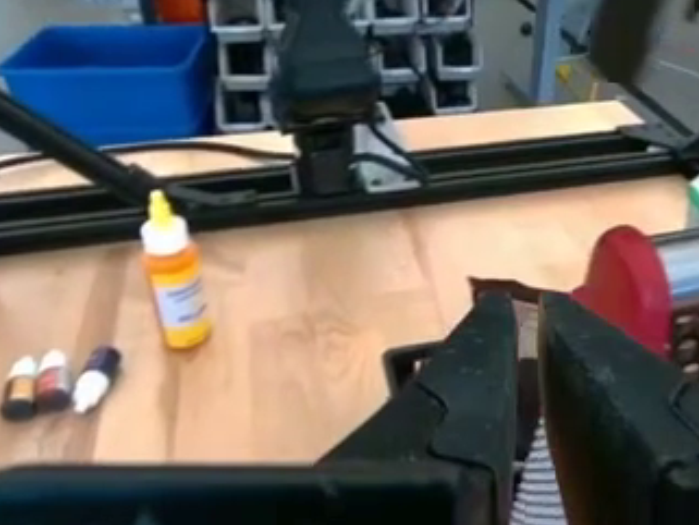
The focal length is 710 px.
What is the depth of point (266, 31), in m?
2.21
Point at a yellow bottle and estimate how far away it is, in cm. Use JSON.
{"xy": [173, 253], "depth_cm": 45.9}
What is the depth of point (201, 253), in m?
0.59
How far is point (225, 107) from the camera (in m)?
2.37
